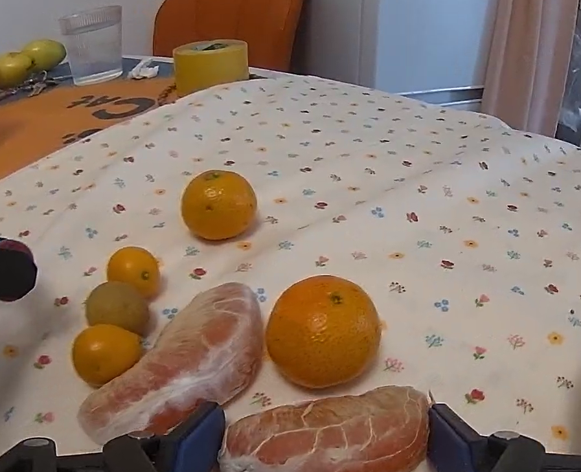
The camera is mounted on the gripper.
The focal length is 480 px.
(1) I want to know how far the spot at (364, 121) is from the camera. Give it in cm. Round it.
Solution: Somewhere near 41 centimeters.
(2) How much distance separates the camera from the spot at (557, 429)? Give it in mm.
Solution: Depth: 151 millimeters.
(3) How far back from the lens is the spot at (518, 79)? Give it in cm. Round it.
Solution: Close to 103 centimeters.
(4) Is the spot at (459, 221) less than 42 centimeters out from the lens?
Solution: Yep.
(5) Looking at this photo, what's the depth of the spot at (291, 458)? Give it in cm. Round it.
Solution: Roughly 12 centimeters.
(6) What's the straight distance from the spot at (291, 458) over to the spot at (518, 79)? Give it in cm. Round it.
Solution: Best guess: 115 centimeters.
